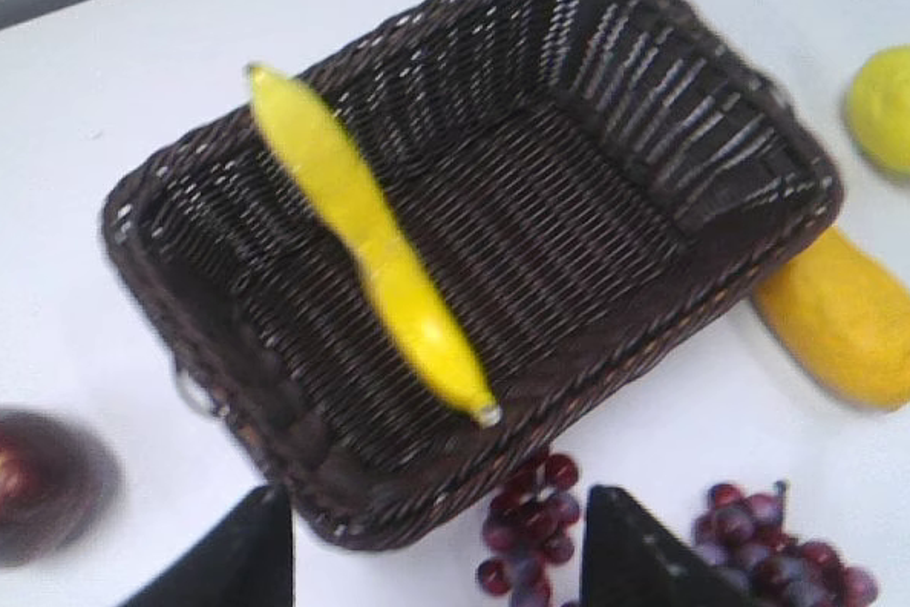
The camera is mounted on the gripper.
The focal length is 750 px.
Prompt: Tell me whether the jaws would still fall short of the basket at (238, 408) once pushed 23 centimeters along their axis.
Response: No.

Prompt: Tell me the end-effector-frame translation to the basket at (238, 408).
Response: The gripper should go 7.6 centimeters to the left, 5.4 centimeters down and 16.1 centimeters forward.

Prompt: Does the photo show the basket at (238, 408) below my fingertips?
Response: No.

